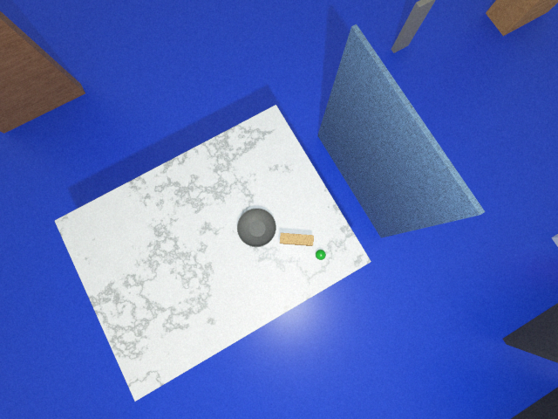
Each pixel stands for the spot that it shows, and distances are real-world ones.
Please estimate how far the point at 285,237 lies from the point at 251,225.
0.150 meters
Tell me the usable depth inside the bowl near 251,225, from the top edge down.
0.037 meters
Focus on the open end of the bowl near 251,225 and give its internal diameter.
0.140 meters
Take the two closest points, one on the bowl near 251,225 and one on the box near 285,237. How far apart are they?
0.017 meters
